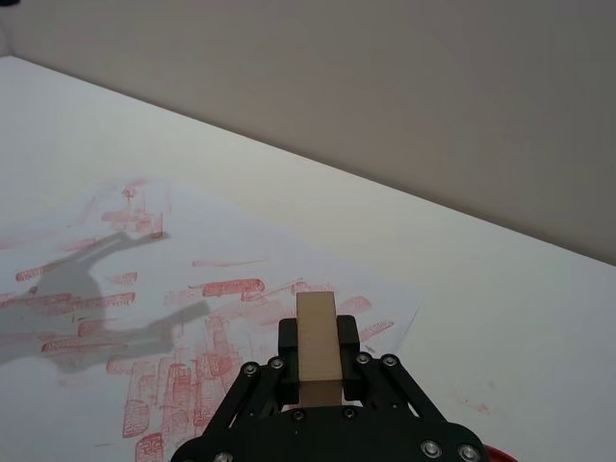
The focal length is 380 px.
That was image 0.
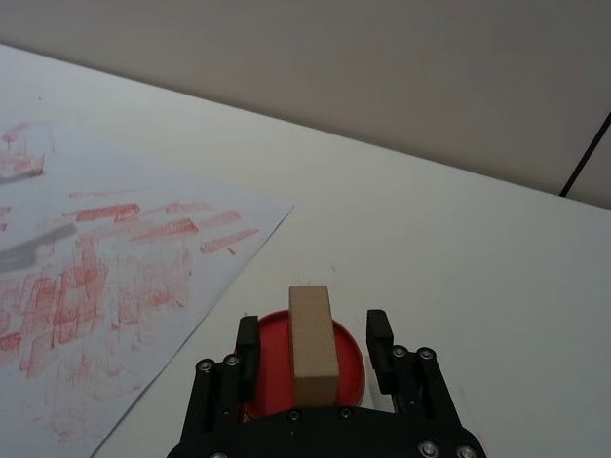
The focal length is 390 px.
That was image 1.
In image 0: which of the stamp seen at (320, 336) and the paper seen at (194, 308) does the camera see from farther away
The paper.
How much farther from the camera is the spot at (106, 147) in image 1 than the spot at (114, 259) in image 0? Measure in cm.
6.4 cm.
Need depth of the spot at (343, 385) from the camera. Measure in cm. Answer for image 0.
14.6 cm.
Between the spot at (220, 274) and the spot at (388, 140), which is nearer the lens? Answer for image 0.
The spot at (220, 274).
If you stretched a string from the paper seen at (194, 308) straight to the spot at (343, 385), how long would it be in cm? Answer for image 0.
13.5 cm.
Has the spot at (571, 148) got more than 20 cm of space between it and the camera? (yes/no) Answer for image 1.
Yes.
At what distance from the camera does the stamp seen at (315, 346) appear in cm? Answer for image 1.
15.1 cm.
